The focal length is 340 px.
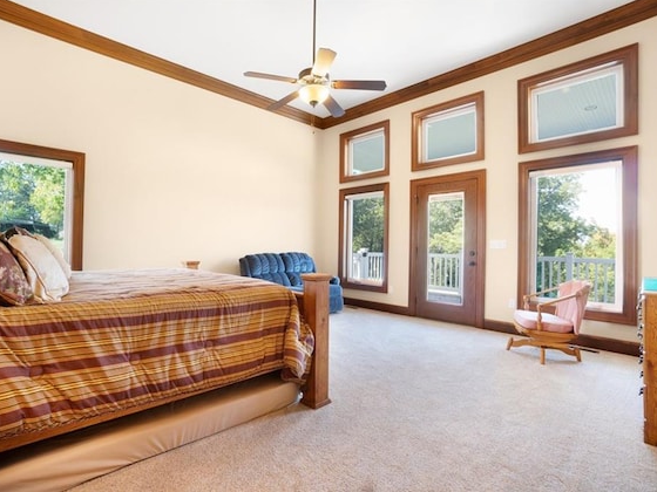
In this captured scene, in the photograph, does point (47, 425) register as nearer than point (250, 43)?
Yes

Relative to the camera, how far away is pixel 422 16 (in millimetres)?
3598

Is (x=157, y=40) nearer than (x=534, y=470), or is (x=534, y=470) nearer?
(x=534, y=470)

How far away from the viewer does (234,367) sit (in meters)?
1.92

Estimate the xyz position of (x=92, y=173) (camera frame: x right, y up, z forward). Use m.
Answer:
(-2.74, 0.83, 3.83)

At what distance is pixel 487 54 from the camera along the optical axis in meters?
4.37

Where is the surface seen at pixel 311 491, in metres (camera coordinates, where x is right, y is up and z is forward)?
(-0.08, -1.08, 1.50)

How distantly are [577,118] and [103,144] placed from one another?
5472mm

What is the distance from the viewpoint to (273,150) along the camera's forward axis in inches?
227

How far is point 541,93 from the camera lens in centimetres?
422

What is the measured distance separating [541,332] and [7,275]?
3.94 m

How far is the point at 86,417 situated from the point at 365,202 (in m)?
5.18

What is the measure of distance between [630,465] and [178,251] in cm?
466

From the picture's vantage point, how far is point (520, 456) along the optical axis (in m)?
1.80

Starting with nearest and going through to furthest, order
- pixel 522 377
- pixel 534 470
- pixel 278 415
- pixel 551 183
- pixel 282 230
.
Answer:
pixel 534 470, pixel 278 415, pixel 522 377, pixel 551 183, pixel 282 230

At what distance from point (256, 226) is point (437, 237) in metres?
2.84

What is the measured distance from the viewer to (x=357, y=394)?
8.15 ft

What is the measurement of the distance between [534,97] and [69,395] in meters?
5.19

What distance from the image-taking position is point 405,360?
3.26m

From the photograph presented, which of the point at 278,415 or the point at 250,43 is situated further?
the point at 250,43

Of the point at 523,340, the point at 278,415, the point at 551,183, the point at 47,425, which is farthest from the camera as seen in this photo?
the point at 551,183

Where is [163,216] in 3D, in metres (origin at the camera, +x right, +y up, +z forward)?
(-2.19, 0.40, 4.43)

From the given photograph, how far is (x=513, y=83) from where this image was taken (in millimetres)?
4329
